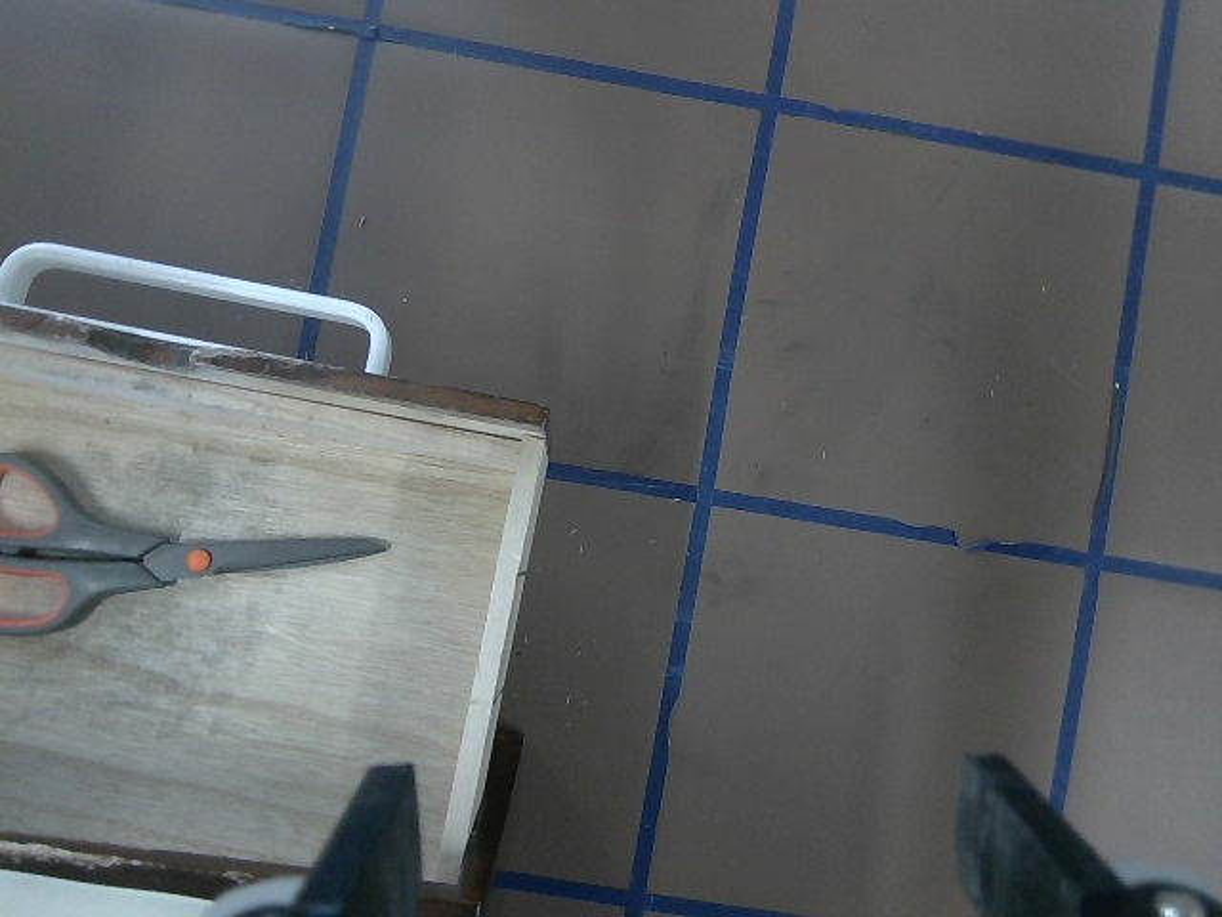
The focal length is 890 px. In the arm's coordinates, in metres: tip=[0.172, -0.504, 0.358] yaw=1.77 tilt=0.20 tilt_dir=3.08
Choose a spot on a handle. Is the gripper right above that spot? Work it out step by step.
Handle: pixel (31, 258)
Where the gripper would land: (612, 614)
Gap right in the image ≈ -0.246 m
Gap up in the image ≈ 0.167 m
Image right, in the arm's axes = (cos(yaw), sin(yaw)) = (cos(1.77), sin(1.77)) = (-0.198, 0.980)
Image up, in the arm's axes = (-sin(yaw), cos(yaw)) = (-0.980, -0.198)
Move = gap right · image right + gap up · image up = -0.246 · (-0.198, 0.980) + 0.167 · (-0.980, -0.198) = (-0.115, -0.274) m
Goal = tip + move = (0.172, -0.504) + (-0.115, -0.274) = (0.057, -0.778) m
Distance to move = √((-0.115)² + (-0.274)²) = 0.297 m
Lined up (within 0.02 m)? 0.297 ≥ 0.02, so no
